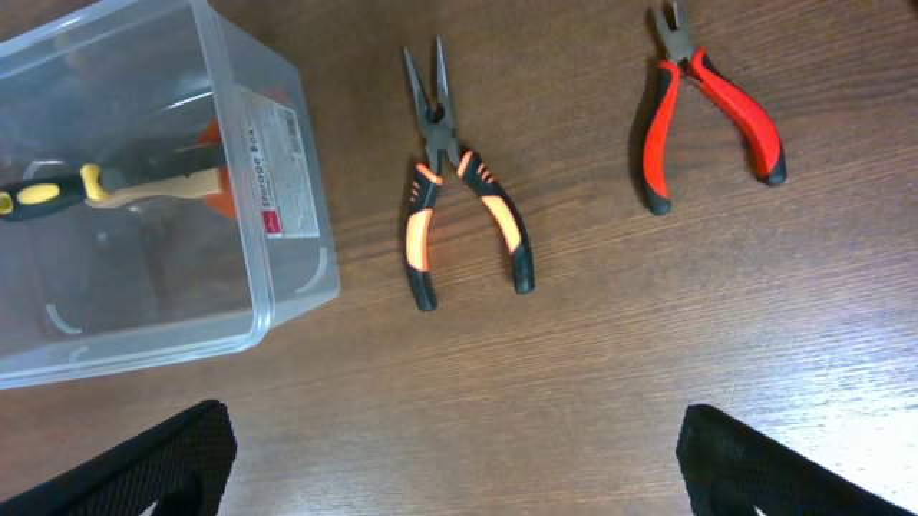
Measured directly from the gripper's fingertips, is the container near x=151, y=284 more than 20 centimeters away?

yes

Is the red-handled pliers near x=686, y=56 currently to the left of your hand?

no

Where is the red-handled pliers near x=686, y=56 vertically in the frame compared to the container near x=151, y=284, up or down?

up

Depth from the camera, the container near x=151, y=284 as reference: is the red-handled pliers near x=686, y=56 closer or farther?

closer

